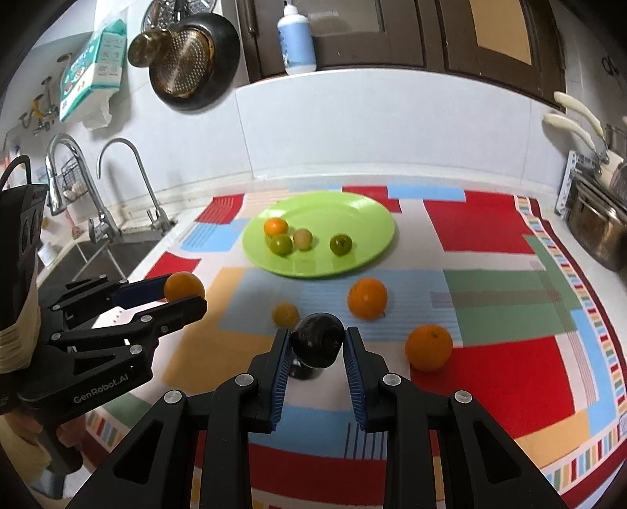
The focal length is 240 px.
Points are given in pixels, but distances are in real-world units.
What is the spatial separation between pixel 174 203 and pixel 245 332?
48.2cm

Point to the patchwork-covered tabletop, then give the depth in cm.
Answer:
(490, 368), 16.5 cm

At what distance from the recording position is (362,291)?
217mm

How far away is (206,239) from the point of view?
1.291ft

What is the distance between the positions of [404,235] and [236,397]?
0.318m

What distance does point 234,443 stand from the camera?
0.047 m

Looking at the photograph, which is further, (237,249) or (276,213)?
(276,213)

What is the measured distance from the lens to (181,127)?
407mm

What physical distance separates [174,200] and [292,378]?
0.552 metres

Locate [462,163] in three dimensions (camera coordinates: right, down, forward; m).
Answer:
(0.284, -0.207, 0.377)

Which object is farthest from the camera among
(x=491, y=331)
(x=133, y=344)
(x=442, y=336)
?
(x=491, y=331)

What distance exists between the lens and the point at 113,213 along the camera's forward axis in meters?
0.591

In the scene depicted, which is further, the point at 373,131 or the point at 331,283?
the point at 373,131

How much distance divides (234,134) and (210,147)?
0.069 meters

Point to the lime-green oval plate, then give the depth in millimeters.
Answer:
(365, 219), 356 millimeters

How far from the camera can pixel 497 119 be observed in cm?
29.2

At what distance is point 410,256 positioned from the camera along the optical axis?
29.6 cm

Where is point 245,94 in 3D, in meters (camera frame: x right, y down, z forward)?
(-0.137, -0.333, 0.355)

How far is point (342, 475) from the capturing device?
0.412 ft
